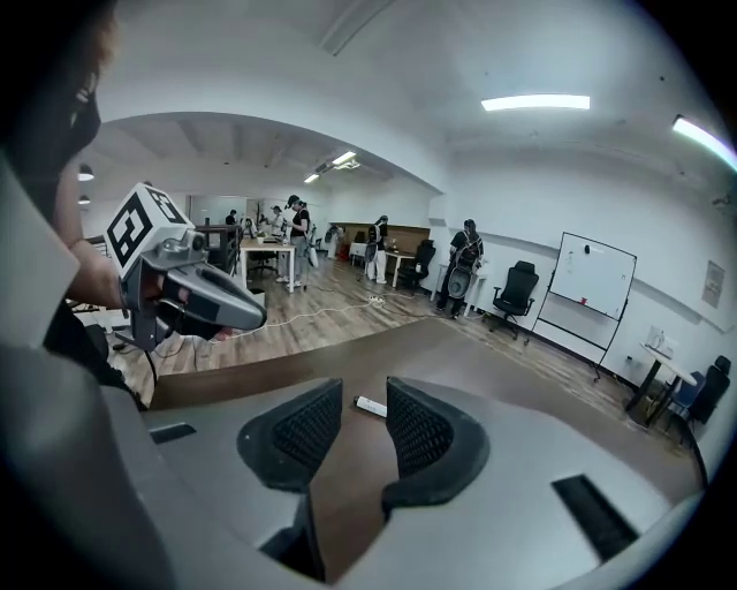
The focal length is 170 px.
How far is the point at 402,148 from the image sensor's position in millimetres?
2151

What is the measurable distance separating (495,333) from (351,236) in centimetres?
516.6

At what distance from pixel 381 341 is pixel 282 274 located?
323.9cm

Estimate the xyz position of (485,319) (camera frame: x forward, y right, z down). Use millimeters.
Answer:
(2648, 2069, 489)

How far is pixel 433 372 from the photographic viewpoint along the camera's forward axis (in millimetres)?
364

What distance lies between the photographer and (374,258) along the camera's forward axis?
3.83m

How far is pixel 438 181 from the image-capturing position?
108.90 inches

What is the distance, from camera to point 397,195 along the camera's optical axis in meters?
4.17

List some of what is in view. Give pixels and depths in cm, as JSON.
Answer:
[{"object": "marker", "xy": [371, 408], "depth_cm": 25.4}]

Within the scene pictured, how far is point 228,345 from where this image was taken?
1312mm

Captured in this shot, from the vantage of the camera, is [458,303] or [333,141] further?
[458,303]

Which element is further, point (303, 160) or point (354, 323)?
point (303, 160)

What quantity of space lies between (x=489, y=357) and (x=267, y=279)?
3520mm

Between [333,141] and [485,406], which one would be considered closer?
[485,406]

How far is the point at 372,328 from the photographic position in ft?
6.57

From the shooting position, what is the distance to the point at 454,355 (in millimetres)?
432

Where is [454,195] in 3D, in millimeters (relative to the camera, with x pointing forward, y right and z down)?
(2990, 1761, -1917)

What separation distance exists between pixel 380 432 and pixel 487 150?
411.1cm
